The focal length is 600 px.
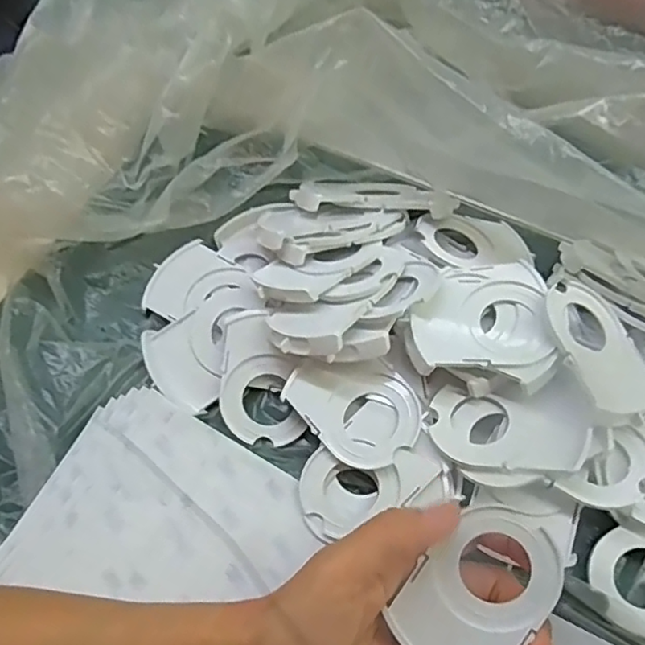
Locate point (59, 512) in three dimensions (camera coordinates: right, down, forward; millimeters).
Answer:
(-139, 102, 311)

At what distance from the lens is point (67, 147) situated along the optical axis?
0.37m

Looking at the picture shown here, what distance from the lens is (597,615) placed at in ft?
0.90

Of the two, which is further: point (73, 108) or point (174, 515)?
point (73, 108)

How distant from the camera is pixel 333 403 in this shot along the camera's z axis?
1.058ft

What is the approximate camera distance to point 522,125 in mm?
301

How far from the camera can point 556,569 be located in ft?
0.75

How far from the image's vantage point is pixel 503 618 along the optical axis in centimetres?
23.2

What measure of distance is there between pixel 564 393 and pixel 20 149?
12.72 inches

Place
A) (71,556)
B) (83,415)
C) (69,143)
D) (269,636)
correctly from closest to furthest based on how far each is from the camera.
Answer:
(269,636) → (71,556) → (83,415) → (69,143)

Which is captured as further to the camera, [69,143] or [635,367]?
[69,143]

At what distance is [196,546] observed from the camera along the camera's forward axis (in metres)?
0.30

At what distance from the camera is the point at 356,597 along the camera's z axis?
8.71 inches

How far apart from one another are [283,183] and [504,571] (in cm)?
27.5

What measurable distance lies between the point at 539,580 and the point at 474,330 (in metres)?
0.13

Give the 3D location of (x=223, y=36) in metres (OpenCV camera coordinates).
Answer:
(-0.055, -0.159, 0.370)

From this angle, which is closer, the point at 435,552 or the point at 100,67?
the point at 435,552

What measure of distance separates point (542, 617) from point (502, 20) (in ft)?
1.10

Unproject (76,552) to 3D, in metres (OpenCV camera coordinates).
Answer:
(-0.126, 0.119, 0.300)

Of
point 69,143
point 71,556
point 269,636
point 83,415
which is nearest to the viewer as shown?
point 269,636

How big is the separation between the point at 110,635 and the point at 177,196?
25.7 cm

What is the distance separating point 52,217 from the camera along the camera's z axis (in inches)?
15.11

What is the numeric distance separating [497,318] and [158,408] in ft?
0.64
